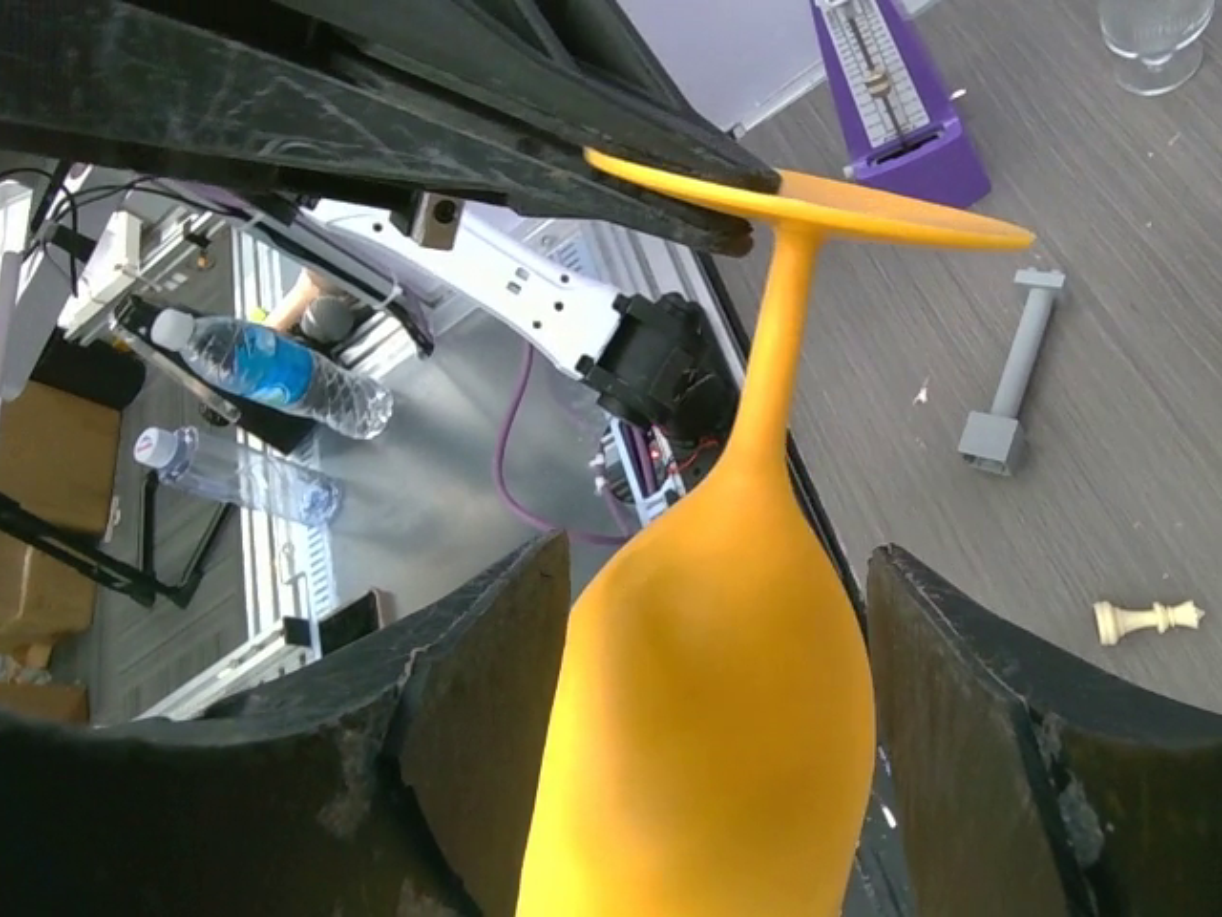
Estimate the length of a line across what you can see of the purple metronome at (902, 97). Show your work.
Real size ~ 7.2 cm
Endpoints: (841, 125), (940, 80)
Size in pixels = sqrt((940 - 841)**2 + (125 - 80)**2) = 109 px
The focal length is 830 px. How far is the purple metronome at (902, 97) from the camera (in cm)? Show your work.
Depth = focal length * real size / size in pixels = 830 * 7.2 / 109 = 54.8 cm
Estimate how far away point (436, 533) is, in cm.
76.7
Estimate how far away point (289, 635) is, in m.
0.776
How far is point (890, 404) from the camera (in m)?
0.605
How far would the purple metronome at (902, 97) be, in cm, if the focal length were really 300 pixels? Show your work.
Depth = focal length * real size / size in pixels = 300 * 7.2 / 109 = 19.8 cm
